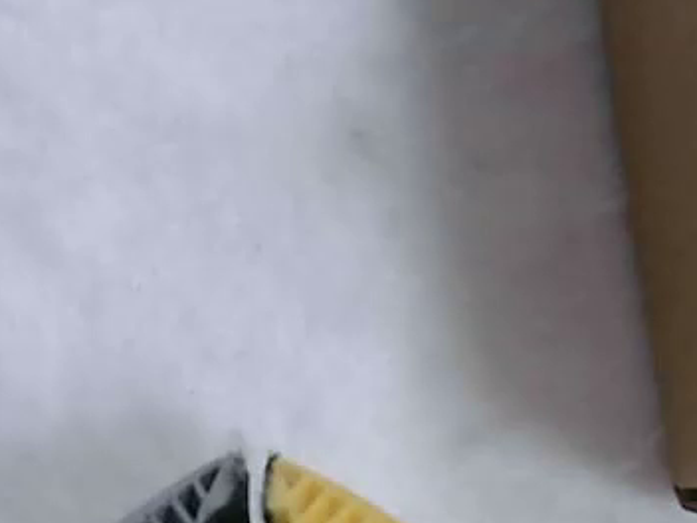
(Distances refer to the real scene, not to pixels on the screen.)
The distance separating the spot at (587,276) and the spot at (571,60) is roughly 4.1 centimeters.
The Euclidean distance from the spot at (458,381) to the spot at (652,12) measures 6.8 centimeters.
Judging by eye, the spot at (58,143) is 16.5 centimeters from the camera.
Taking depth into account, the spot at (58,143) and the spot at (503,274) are 8.6 centimeters apart.
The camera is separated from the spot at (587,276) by 16.7 centimeters.
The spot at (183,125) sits 16.8 centimeters from the camera.
